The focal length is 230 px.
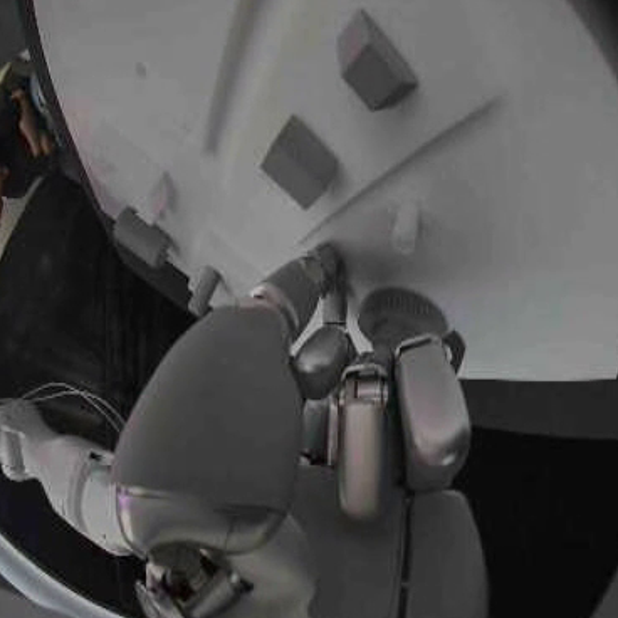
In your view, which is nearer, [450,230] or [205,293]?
[450,230]

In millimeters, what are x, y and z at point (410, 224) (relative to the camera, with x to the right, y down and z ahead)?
(36, -24, 77)

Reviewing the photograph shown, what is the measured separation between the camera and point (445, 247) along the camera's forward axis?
0.089 meters

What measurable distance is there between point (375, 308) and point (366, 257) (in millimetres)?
30

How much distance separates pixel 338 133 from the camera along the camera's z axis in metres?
0.068

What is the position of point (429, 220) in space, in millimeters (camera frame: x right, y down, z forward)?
(48, -29, 84)

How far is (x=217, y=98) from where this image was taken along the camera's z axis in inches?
2.95

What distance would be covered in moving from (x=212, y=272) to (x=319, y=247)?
0.117 m

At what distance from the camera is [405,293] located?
0.123 metres

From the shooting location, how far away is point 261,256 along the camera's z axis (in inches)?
6.52

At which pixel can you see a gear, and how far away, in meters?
(392, 314), 0.128 meters

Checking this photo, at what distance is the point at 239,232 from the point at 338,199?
0.289 ft

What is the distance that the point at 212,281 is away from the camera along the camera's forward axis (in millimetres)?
194

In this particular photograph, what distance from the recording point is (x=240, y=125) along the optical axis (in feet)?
0.282

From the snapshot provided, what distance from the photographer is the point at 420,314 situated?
11.8 cm

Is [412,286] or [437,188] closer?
[437,188]

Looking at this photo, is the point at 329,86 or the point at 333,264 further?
the point at 333,264

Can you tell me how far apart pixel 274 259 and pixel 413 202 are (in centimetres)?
10.2
